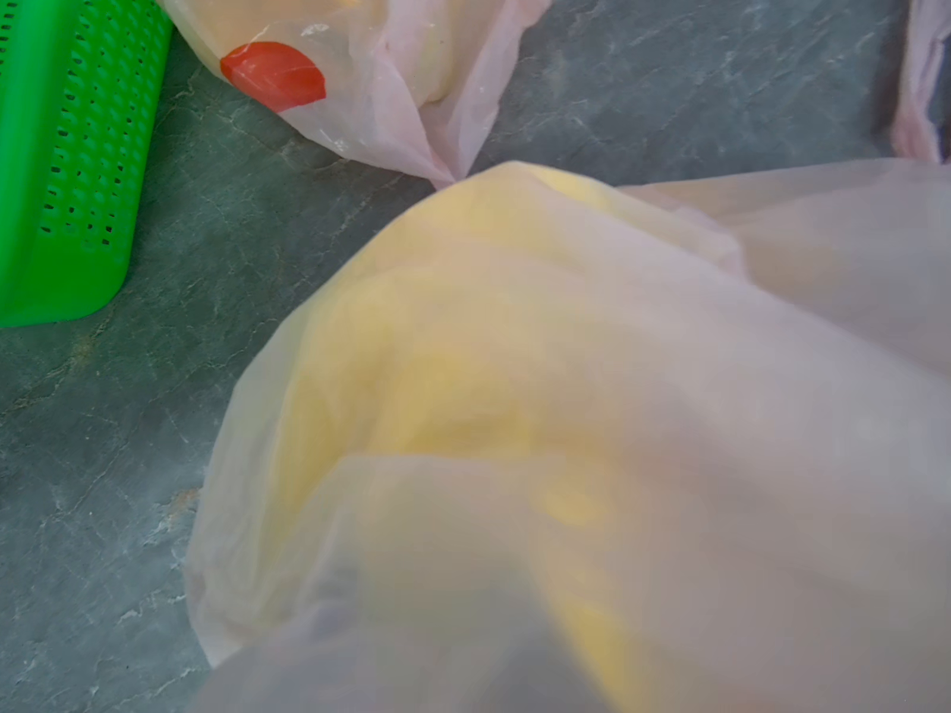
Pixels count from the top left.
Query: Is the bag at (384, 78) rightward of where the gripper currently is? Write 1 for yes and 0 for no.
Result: 0
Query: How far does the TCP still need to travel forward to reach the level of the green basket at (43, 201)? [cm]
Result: 8.6 centimetres
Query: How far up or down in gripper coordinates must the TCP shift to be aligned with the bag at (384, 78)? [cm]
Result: 10.7 centimetres up
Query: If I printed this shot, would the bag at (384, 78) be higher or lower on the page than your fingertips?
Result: higher
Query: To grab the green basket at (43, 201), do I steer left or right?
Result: left
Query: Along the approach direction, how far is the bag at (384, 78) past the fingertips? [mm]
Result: 127 millimetres
